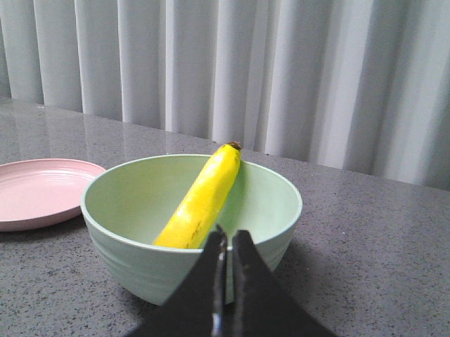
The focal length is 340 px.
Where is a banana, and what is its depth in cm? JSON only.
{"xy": [194, 217], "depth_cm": 33.9}
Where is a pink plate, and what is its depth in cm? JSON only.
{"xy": [41, 189], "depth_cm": 50.7}
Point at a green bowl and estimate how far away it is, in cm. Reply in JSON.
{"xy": [129, 203], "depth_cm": 36.9}
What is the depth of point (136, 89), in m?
0.895
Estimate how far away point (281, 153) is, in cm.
74.9
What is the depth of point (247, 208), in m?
0.396
